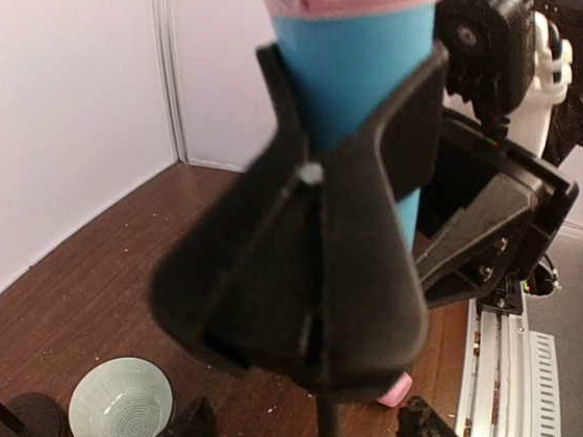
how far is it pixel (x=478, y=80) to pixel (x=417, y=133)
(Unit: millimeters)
59 mm
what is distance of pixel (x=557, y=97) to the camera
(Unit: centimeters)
10.4 cm
